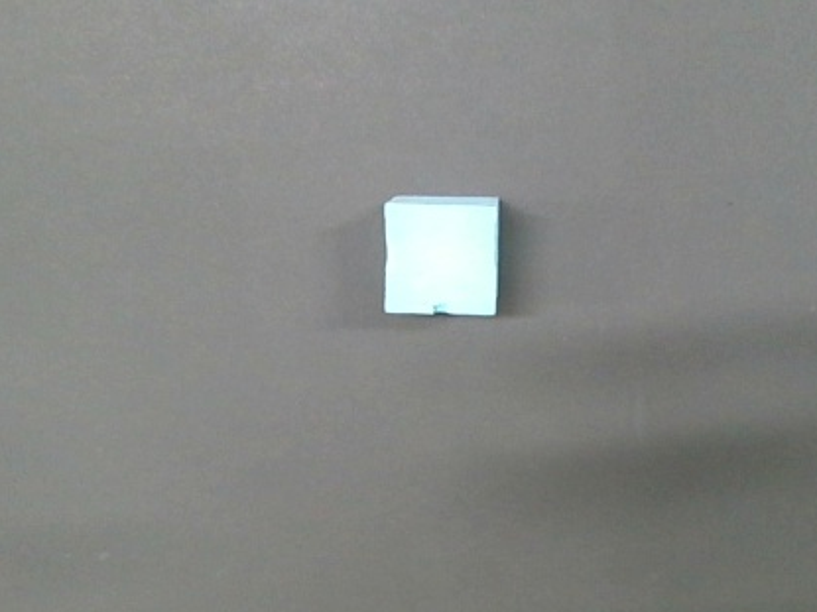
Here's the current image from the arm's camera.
* **the sky-blue block @ x=439, y=237_width:** 0.060 m
